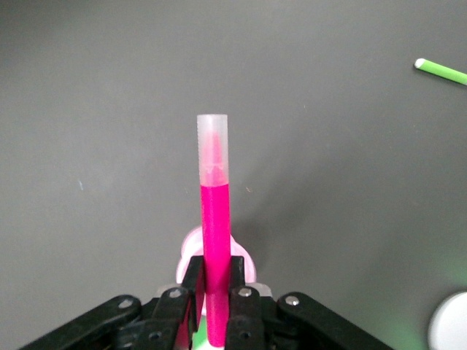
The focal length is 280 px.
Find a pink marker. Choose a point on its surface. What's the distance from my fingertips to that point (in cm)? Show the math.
Where the fingertips would meet: pixel (218, 285), depth ~ 16.4 cm
Pink marker: pixel (213, 149), depth ~ 14.4 cm
Ahead = object depth - fingertip depth = 14.4 - 16.4 = -2.0 cm
Right of the fingertips ~ -0.1 cm
Down from the fingertips ~ -7.7 cm
Straight-line distance = sqrt(ahead**2 + right**2 + down**2) = sqrt((-2.0)**2 + (-0.1)**2 + (-7.7)**2) = 8.0 cm
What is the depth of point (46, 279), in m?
0.385
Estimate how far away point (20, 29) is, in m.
0.372
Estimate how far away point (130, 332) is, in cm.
10.6
